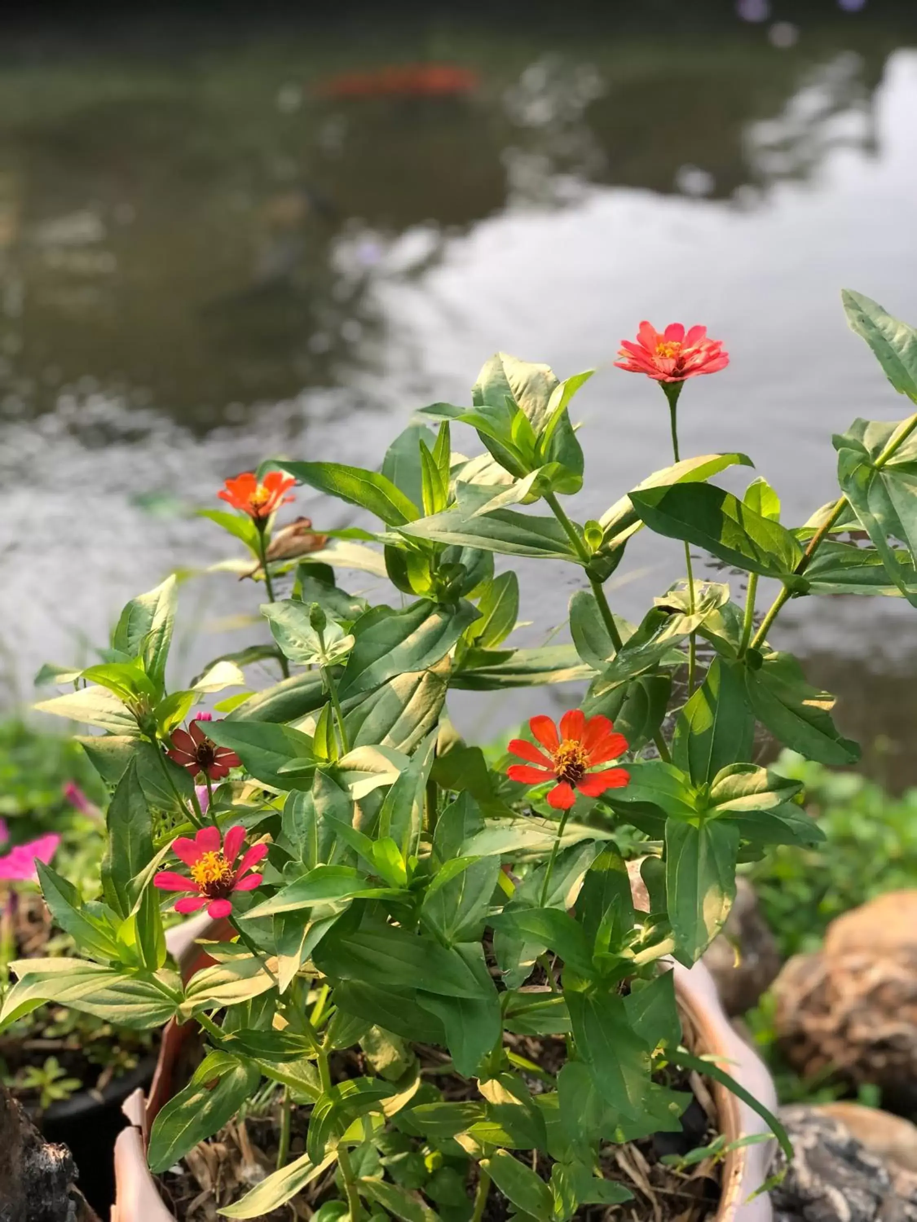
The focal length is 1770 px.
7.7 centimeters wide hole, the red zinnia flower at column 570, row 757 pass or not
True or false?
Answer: true
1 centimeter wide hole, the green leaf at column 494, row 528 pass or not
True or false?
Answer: false
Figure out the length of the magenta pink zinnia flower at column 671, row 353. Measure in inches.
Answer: 1.7
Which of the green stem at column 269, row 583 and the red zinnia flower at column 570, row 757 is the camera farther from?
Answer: green stem
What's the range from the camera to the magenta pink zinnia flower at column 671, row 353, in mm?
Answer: 686
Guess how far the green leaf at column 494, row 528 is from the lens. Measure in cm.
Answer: 66.6
